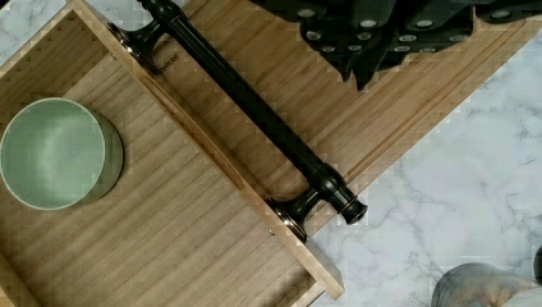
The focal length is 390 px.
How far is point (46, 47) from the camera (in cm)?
39.9
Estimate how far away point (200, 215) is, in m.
0.426
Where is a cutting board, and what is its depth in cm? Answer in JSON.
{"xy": [396, 109], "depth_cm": 43.5}
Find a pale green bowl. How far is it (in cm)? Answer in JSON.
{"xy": [55, 152], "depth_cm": 44.2}
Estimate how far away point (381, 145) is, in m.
0.433
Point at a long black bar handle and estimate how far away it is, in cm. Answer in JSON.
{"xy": [256, 111], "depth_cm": 37.5}
